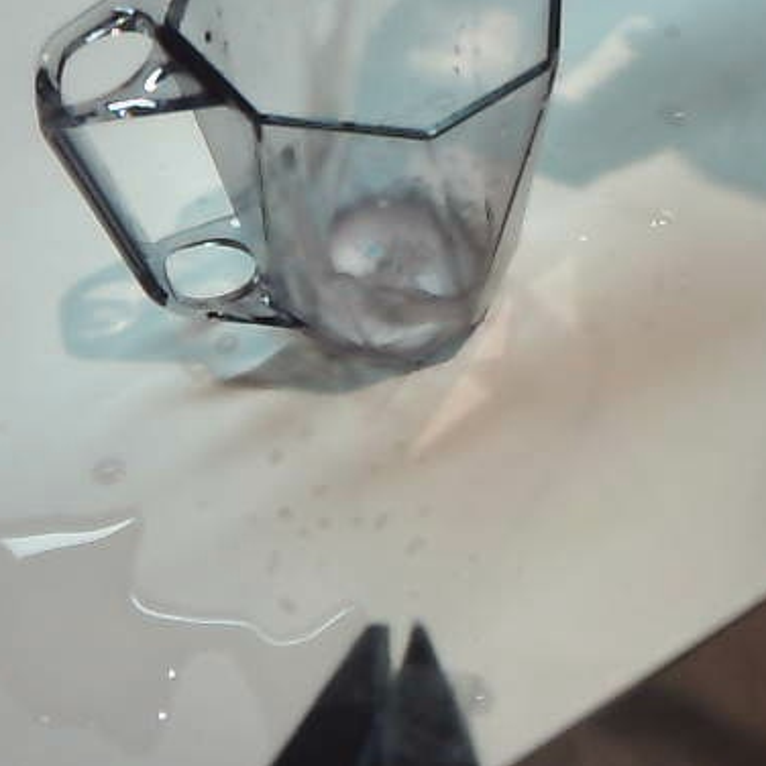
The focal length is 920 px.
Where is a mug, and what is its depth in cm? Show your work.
Position in the image: (430, 135)
Opposite edges: (53, 36), (536, 145)
Size in the image = √((536 − 53)² + (145 − 36)²) = 495 px
Real size ≈ 9.9 cm
Distance from the camera = focal length × real size ÷ size in the image = 920 × 9.9 ÷ 495 = 18.4 cm
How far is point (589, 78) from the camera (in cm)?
32.0
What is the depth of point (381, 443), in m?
0.242
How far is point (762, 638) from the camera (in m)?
0.221
